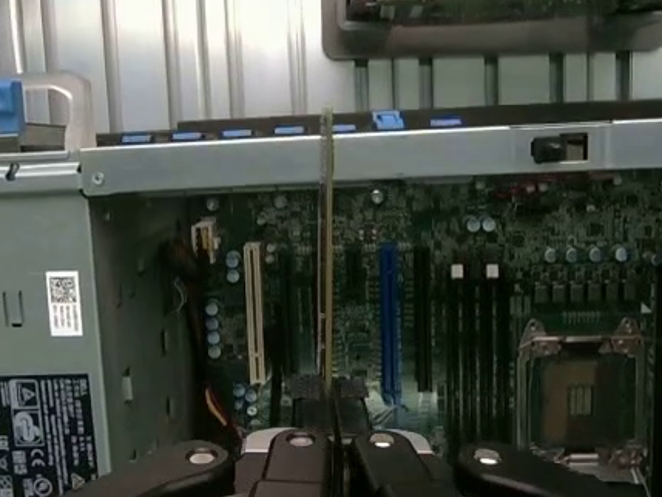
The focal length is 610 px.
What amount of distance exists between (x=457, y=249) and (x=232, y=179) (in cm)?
19.3

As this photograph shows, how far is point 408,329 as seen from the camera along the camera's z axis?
0.381 metres

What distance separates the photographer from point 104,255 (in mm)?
239

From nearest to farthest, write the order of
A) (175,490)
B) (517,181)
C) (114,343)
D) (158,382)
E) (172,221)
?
(175,490) → (114,343) → (158,382) → (172,221) → (517,181)

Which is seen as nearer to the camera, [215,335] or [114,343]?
[114,343]

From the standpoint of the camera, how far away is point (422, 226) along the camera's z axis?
371 mm

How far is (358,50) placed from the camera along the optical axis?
36.7cm

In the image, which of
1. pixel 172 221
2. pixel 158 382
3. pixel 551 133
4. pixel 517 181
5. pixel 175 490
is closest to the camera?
pixel 175 490

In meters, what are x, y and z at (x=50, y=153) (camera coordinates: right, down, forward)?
(-0.105, -0.035, 0.219)

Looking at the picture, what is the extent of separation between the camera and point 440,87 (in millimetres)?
377

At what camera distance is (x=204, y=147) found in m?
0.215

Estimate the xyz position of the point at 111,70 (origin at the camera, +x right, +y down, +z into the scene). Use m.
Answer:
(-0.140, -0.114, 0.374)

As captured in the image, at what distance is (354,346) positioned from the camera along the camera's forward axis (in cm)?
38.4

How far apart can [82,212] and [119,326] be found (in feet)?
0.186

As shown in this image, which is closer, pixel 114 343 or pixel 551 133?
pixel 551 133

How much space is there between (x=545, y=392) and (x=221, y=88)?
0.904ft

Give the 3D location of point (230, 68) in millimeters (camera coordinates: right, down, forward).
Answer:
(-63, -113, 374)

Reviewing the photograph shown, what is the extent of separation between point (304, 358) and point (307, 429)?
269mm

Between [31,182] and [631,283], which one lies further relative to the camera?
[631,283]

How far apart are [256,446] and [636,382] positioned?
340 millimetres

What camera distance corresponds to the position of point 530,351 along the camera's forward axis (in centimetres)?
38.1

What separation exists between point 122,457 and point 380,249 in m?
0.187

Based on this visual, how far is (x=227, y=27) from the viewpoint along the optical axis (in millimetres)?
370
